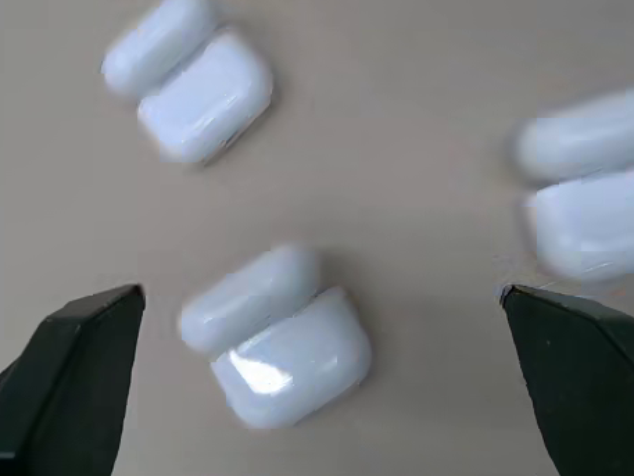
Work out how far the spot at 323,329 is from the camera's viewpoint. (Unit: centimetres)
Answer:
The spot at 323,329 sits about 16.8 cm away.
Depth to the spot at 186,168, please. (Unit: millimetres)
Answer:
Roughly 205 mm.
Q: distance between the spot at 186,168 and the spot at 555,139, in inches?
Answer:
It's about 4.9 in.
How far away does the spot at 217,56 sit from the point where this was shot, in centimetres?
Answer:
Depth: 19.1 cm.
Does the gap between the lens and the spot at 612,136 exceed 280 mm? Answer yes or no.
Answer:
no
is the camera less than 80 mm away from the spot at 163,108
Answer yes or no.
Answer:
no
